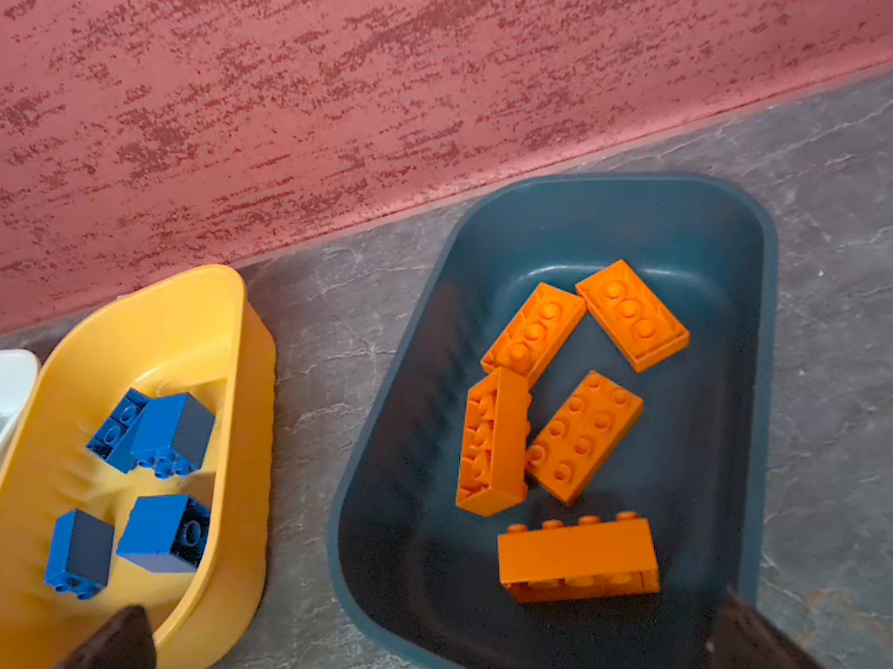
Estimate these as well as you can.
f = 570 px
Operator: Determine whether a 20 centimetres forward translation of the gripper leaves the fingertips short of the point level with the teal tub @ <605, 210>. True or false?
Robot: True
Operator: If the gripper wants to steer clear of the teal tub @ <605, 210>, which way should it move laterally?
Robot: left
